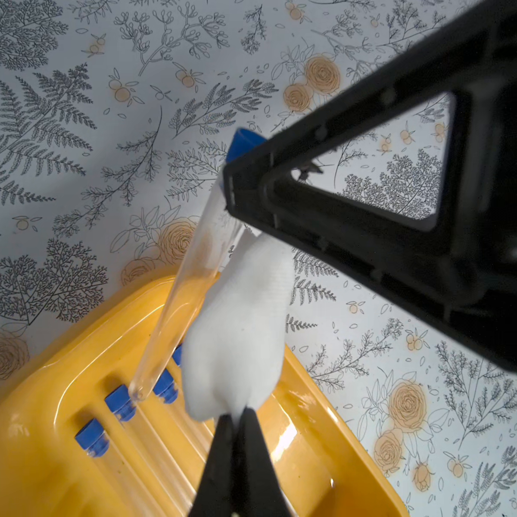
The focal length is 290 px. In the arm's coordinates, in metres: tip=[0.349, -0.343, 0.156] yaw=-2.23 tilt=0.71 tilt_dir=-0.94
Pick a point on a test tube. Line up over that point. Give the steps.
Test tube: at (92, 438)
Where the gripper would land: (193, 364)
Error right in the picture ~ -0.066 m
Error up in the picture ~ -0.039 m
Picture right, in the arm's axes = (cos(yaw), sin(yaw)) = (cos(-2.23), sin(-2.23)) = (-0.612, -0.790)
Picture up, in the arm's axes = (-sin(yaw), cos(yaw)) = (0.790, -0.612)
Move = error right * picture right + error up * picture up = -0.066 * (-0.612, -0.790) + (-0.039) * (0.790, -0.612) = (0.010, 0.076) m
Target = tip + move = (0.349, -0.343) + (0.010, 0.076) = (0.359, -0.267) m
Distance to move = sqrt(0.010**2 + 0.076**2) = 0.077 m
Lined up before moving (within 0.02 m)? 0.077 >= 0.02, so no
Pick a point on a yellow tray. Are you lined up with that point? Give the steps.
Yellow tray: at (29, 471)
Where the gripper would land: (193, 364)
Error right in the picture ~ -0.094 m
Error up in the picture ~ -0.045 m
Picture right, in the arm's axes = (cos(yaw), sin(yaw)) = (cos(-2.23), sin(-2.23)) = (-0.612, -0.790)
Picture up, in the arm's axes = (-sin(yaw), cos(yaw)) = (0.790, -0.612)
Move = error right * picture right + error up * picture up = -0.094 * (-0.612, -0.790) + (-0.045) * (0.790, -0.612) = (0.022, 0.102) m
Target = tip + move = (0.349, -0.343) + (0.022, 0.102) = (0.371, -0.241) m
Distance to move = sqrt(0.022**2 + 0.102**2) = 0.104 m
Lined up (within 0.02 m)? 0.104 >= 0.02, so no
